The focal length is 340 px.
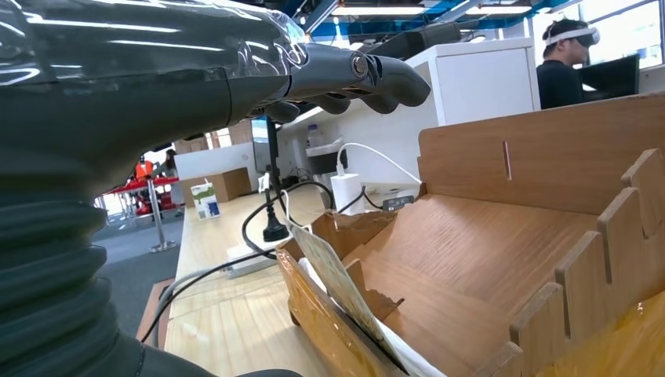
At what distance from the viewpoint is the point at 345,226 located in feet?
1.01

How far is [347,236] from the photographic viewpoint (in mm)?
308
